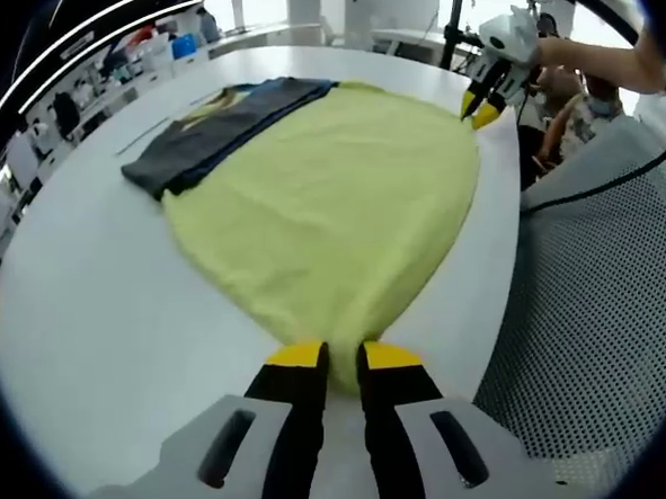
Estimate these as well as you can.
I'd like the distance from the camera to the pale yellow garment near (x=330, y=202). Roughly 181mm.
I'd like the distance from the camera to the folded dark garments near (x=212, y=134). Roughly 250mm.
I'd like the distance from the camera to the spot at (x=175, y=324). Roughly 128mm.
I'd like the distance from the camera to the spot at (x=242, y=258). Roughly 154mm.
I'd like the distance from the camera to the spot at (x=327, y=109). Roughly 276mm.
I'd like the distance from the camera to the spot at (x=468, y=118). Roughly 269mm.
